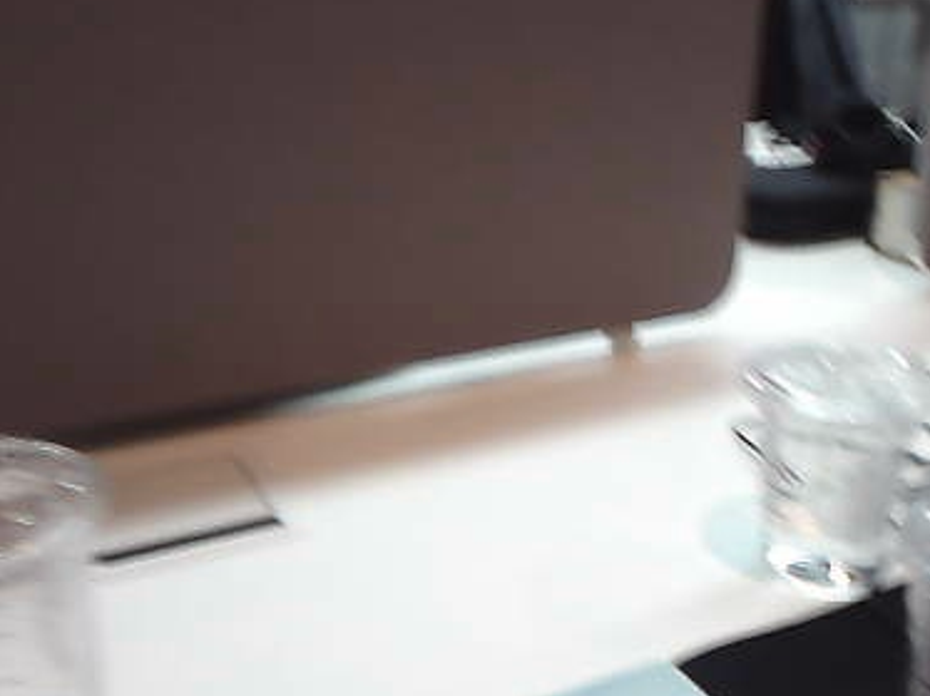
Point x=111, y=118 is 204mm above the table.
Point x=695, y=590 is 0mm above the table.
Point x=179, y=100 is 213mm above the table.
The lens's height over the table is 319mm.
